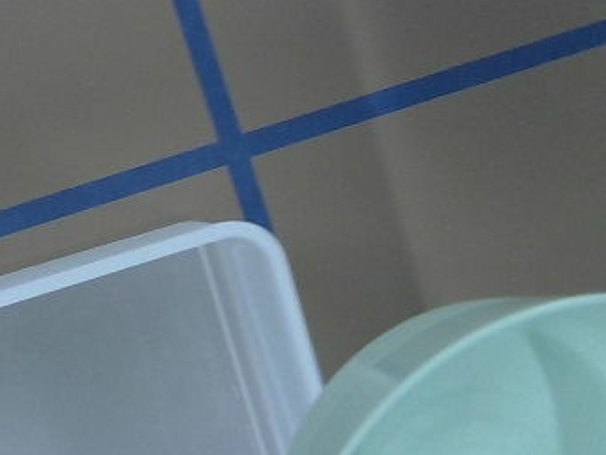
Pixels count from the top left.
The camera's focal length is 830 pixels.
The depth of the point at column 438, row 281 exceeds that of the point at column 493, row 436 by thirteen centimetres.
The point at column 91, row 189 is at a depth of thirty-one centimetres.
Between the point at column 86, row 247 and the point at column 494, row 326, the one that comes first in depth is the point at column 494, row 326.
The estimated depth of the point at column 137, row 9 from the camera is thirty-one centimetres.
Taking depth into account, the point at column 438, row 281 and the point at column 86, row 247 are fourteen centimetres apart.
